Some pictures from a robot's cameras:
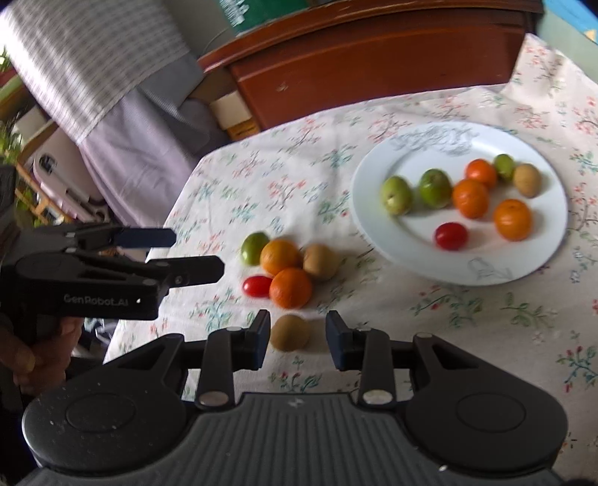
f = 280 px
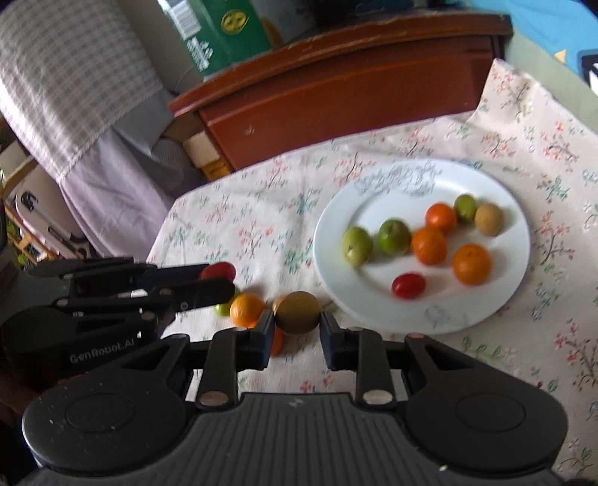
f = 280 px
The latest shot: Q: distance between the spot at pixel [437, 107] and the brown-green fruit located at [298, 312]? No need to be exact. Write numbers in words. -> thirty-four centimetres
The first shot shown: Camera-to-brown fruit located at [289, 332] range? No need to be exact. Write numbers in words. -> nineteen centimetres
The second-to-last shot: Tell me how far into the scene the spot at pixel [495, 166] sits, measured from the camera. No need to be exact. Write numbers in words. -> nineteen centimetres
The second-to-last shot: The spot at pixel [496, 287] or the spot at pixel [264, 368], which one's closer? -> the spot at pixel [496, 287]
